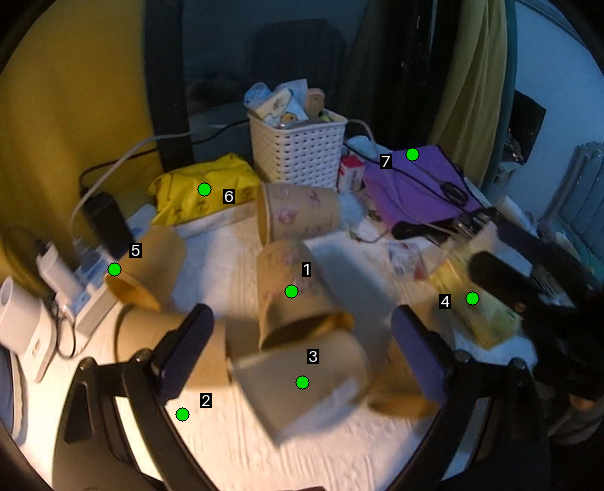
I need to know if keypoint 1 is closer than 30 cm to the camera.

yes

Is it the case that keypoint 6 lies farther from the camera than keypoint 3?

yes

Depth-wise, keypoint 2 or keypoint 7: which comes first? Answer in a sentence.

Depth-wise, of keypoint 2 and keypoint 7, the nearer is keypoint 2.

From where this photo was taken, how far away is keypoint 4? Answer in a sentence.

The z-distance from the camera to keypoint 4 is 18.0 cm.

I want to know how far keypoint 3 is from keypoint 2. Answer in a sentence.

Going straight from keypoint 3 to keypoint 2 covers 11.9 cm.

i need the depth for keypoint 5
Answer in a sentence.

Looking through the camera, keypoint 5 is about 14.7 cm away.

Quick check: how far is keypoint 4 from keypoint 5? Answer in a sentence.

The actual distance between keypoint 4 and keypoint 5 is close to 33.1 cm.

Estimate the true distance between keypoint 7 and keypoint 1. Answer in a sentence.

The direct distance between keypoint 7 and keypoint 1 works out to 35.1 cm.

